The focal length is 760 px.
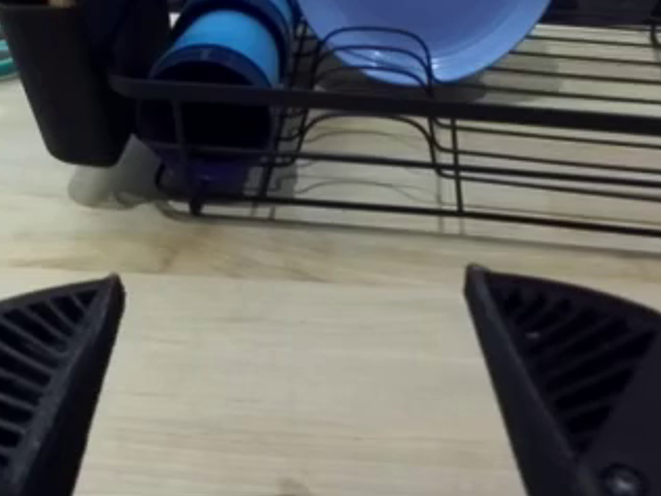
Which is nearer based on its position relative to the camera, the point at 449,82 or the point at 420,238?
the point at 420,238

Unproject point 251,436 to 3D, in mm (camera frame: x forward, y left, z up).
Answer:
(334, 35, -82)

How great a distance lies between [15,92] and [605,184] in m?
0.409

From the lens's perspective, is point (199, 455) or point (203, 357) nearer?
point (199, 455)

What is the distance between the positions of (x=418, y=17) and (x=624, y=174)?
171 mm

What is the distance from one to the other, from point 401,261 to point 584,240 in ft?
0.351

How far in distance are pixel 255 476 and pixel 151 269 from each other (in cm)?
13.7

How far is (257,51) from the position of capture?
0.419 meters

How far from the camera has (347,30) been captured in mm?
515

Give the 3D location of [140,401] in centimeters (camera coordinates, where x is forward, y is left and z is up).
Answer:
(34.5, 8.7, -7.0)

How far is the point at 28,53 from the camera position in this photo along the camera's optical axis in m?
0.367

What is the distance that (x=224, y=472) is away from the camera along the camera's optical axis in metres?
0.321

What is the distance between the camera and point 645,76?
584 millimetres

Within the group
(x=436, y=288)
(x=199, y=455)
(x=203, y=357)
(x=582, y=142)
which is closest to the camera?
(x=199, y=455)

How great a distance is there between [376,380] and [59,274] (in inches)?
7.03

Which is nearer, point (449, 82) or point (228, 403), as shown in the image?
point (228, 403)

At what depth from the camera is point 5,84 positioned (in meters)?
0.545

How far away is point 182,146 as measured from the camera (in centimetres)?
40.2

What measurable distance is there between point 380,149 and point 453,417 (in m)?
0.210

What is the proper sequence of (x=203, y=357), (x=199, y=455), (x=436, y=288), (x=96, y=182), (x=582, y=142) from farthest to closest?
(x=582, y=142), (x=96, y=182), (x=436, y=288), (x=203, y=357), (x=199, y=455)

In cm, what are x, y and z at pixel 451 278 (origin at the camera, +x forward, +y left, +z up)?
(41.3, -6.4, -1.6)

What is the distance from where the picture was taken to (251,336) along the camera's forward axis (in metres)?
0.377

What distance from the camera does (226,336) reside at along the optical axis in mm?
376
